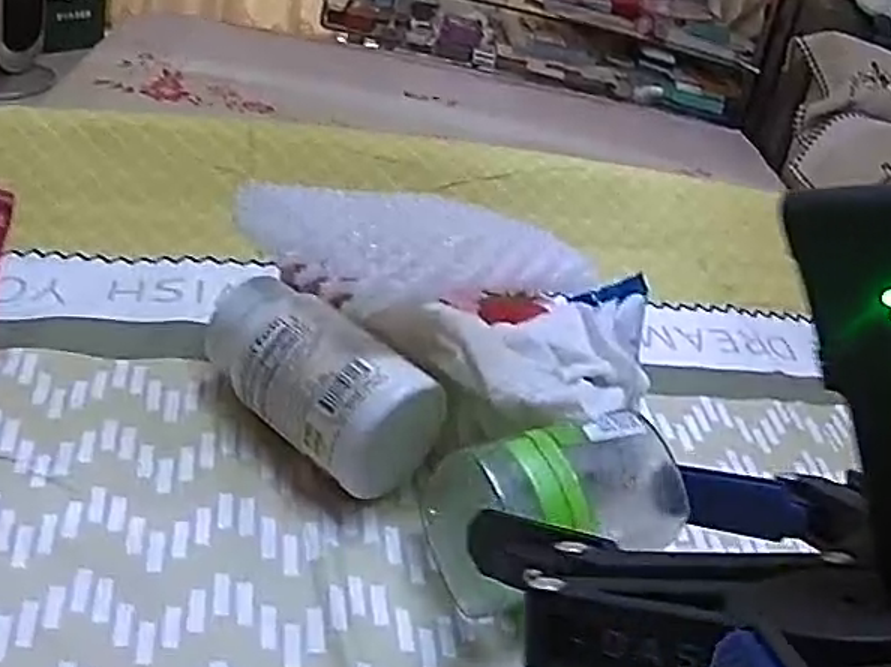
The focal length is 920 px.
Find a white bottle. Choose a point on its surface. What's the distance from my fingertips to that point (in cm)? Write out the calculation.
Where the fingertips would meet: pixel (320, 626), depth: about 13.1 cm
White bottle: pixel (360, 408), depth: about 29.1 cm
Ahead = object depth - fingertip depth = 29.1 - 13.1 = 16.0 cm
Right of the fingertips: about 1.3 cm
Down from the fingertips: about -2.8 cm
Total distance = sqrt(ahead^2 + right^2 + down^2) = sqrt(16.0^2 + 1.3^2 + (-2.8)^2) = 16.3 cm
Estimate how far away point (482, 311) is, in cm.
31.8
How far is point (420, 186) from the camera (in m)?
0.479
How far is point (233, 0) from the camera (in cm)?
278.7
